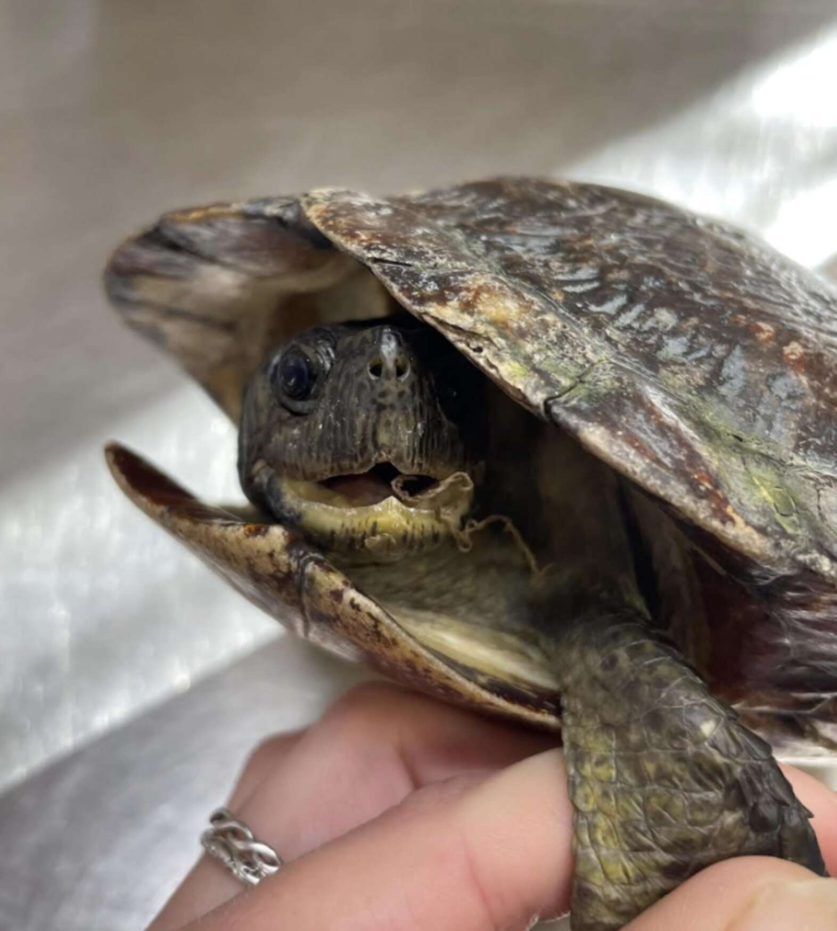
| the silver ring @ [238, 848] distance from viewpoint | 281mm |
